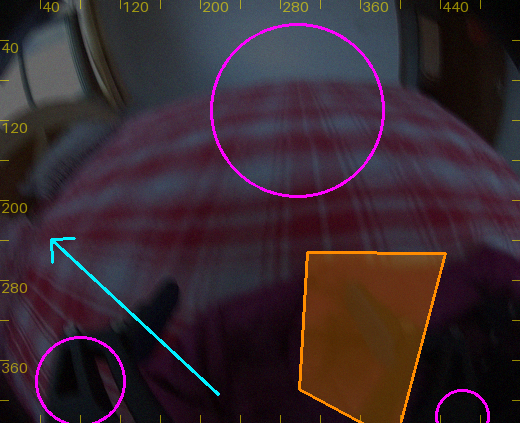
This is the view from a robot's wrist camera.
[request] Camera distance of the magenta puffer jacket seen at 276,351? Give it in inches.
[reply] That's 4.8 in.
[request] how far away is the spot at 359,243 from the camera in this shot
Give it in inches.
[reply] Depth: 6.5 in.
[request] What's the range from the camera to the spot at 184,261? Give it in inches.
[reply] 7.5 in or so.
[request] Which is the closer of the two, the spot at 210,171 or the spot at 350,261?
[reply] It's the spot at 350,261.
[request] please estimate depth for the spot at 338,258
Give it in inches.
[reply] Maybe 6.3 in.
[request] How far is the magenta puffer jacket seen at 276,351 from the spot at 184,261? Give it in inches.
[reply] approx 4.9 in
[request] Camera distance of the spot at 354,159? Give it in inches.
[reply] I'd say 9.8 in.
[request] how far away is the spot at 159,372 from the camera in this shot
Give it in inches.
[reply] That's 4.4 in.
